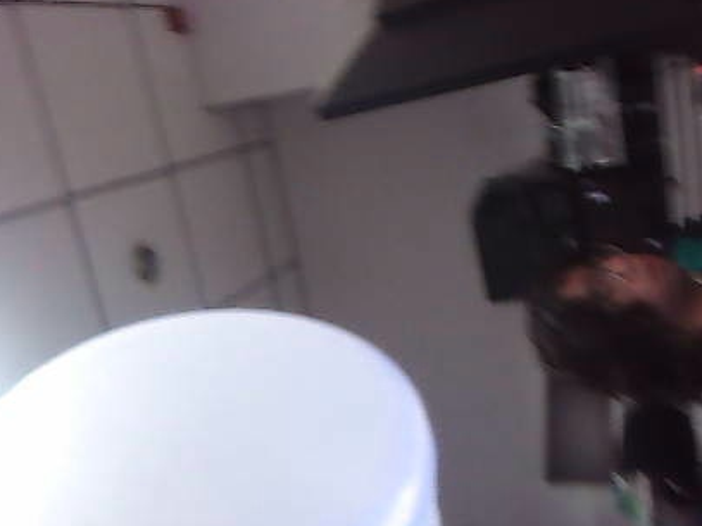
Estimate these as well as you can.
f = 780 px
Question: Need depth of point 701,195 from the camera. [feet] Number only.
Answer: 9.6

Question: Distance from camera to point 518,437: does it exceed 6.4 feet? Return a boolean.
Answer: True

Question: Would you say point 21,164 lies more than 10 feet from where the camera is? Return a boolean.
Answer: False

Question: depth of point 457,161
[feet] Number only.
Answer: 10.9

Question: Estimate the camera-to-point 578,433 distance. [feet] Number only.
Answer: 10.3

